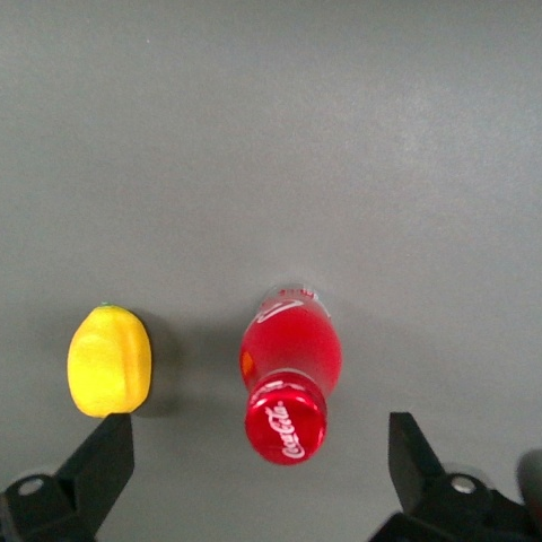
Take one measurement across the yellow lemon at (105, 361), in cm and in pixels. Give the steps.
Physical span ≈ 5.2 cm
Edge pixels: (68, 361), (150, 361)
Span in the image = 150 - 68 = 82 px
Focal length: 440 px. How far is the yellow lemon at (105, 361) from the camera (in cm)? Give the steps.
Distance = focal length · physical span / span in the image = 440 · 5.2 / 82 = 27.9 cm
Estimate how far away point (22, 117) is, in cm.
30.5
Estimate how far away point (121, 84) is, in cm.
30.1
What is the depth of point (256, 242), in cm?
31.0
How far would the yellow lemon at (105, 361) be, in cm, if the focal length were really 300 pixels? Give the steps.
Distance = focal length · physical span / span in the image = 300 · 5.2 / 82 = 19.0 cm
